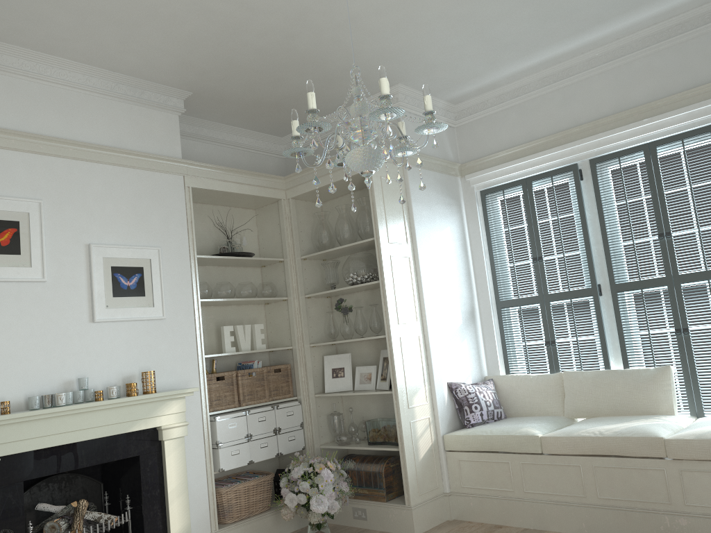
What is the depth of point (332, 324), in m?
5.094
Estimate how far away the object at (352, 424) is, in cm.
504.4
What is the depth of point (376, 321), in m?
4.778
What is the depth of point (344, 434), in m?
4.820
